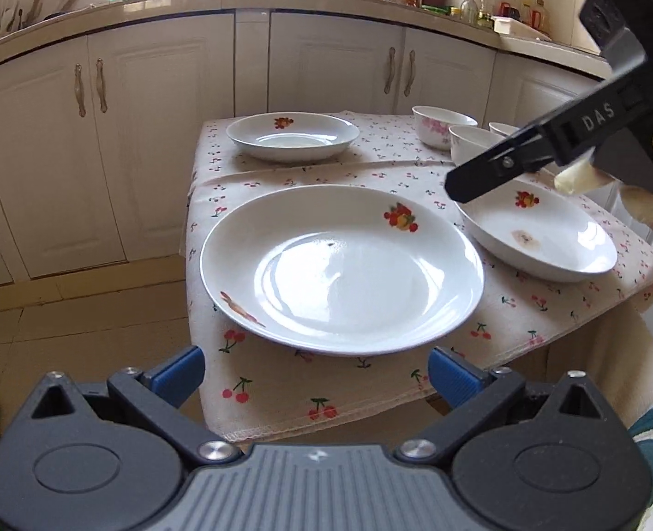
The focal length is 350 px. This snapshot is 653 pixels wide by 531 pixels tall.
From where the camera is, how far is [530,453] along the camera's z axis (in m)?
0.048

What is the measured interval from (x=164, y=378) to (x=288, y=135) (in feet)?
1.497

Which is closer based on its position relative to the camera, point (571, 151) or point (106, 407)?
point (106, 407)

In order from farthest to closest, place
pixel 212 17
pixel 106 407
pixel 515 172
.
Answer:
pixel 212 17 → pixel 515 172 → pixel 106 407

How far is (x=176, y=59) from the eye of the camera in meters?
0.662

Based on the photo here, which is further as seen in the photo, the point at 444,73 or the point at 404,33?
the point at 444,73

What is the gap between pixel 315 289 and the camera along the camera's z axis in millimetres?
228

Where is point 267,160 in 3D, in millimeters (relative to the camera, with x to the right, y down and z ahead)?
(-73, -131, 415)

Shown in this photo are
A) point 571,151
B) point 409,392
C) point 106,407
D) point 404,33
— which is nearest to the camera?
point 106,407

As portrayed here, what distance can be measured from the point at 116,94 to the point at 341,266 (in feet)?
2.561

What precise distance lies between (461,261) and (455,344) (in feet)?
0.203

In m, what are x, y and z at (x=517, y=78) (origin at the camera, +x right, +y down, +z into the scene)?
(0.615, -0.596, 0.858)

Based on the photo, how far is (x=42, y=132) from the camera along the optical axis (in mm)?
607

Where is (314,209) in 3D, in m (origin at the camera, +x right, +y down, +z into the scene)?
(-0.010, -0.045, 0.278)

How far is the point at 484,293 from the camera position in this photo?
23.4 centimetres

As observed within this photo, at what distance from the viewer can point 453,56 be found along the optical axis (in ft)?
2.867

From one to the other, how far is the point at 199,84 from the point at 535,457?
0.899 m

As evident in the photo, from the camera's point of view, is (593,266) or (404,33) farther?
(404,33)

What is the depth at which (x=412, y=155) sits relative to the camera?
0.472 meters

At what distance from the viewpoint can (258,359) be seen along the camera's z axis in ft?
0.591

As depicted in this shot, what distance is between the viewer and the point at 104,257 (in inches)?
34.94

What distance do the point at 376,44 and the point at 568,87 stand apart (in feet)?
1.852

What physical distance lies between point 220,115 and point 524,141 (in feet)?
2.691
